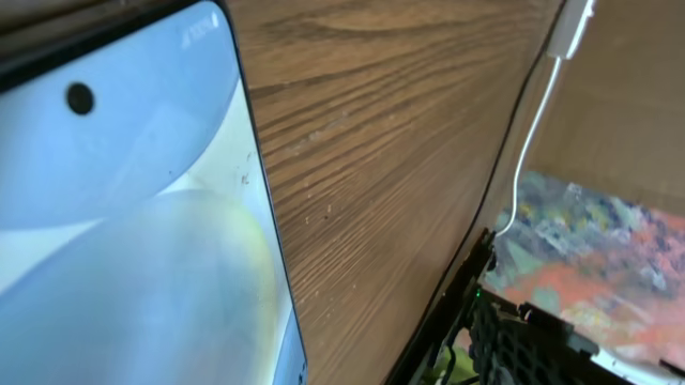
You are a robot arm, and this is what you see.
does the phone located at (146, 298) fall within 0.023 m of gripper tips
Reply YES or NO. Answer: NO
